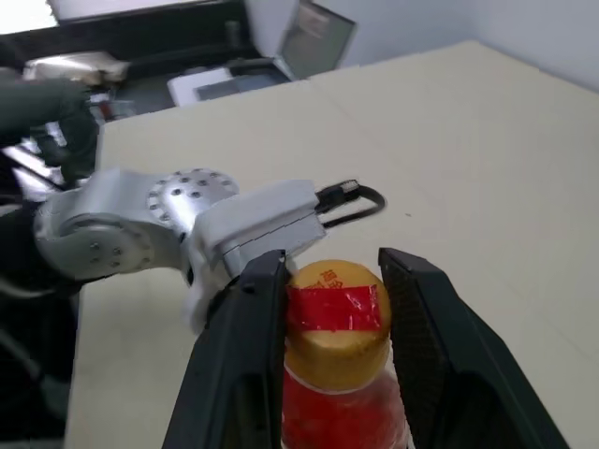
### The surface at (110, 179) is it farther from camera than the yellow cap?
Yep.

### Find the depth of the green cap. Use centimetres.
Not visible.

